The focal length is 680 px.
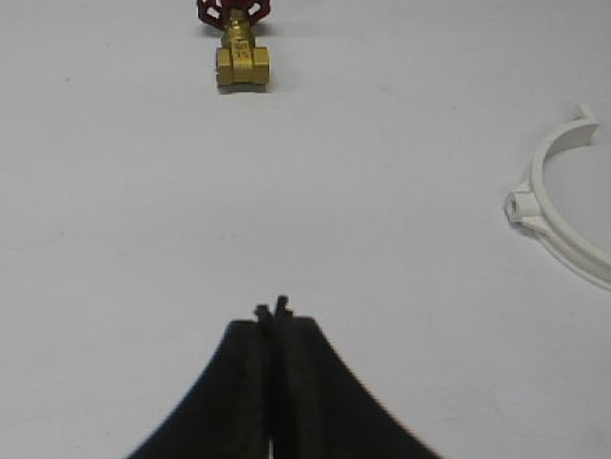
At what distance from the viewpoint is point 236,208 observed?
397 millimetres

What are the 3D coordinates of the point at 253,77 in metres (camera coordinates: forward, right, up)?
(0.448, -0.035, 0.100)

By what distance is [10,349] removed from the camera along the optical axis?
33.1 cm

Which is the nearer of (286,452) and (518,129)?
(286,452)

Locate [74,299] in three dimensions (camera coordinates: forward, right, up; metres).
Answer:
(0.351, -0.120, -0.036)

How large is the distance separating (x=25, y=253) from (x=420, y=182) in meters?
0.23

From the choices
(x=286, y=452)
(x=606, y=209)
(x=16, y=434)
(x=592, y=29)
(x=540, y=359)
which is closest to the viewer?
(x=286, y=452)

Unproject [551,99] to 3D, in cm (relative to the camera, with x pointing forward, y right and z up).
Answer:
(48.2, 16.9, 9.0)

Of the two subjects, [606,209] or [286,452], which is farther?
[606,209]

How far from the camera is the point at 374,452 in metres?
0.08

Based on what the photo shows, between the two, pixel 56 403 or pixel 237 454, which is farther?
pixel 56 403

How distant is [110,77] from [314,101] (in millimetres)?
137

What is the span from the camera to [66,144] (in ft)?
1.35

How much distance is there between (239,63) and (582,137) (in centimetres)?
22.5

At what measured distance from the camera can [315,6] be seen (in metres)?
0.52

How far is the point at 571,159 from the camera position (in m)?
0.45

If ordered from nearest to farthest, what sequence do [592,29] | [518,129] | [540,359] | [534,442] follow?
[534,442]
[540,359]
[518,129]
[592,29]

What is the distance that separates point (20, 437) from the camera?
12.13 inches

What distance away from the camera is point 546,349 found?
0.37m

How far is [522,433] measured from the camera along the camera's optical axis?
338 mm

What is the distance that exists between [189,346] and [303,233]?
9.4 centimetres

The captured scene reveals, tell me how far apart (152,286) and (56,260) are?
0.179ft
